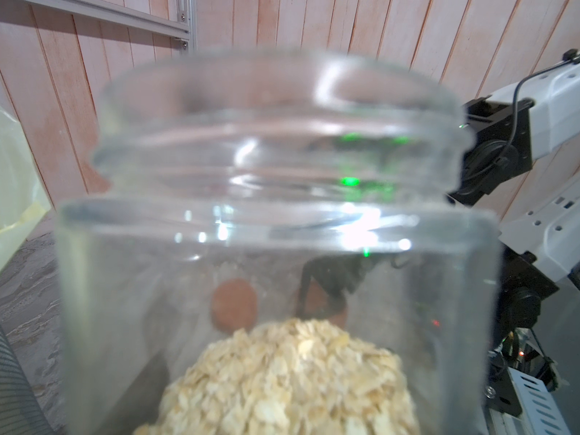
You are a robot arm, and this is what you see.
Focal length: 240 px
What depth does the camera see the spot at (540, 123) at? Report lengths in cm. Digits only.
22.1
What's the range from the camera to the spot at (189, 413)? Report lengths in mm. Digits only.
66
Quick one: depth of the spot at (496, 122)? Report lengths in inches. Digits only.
9.1
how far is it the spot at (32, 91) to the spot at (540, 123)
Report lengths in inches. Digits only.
27.8
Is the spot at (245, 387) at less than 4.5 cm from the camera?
No
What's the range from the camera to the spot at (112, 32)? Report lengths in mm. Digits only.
502
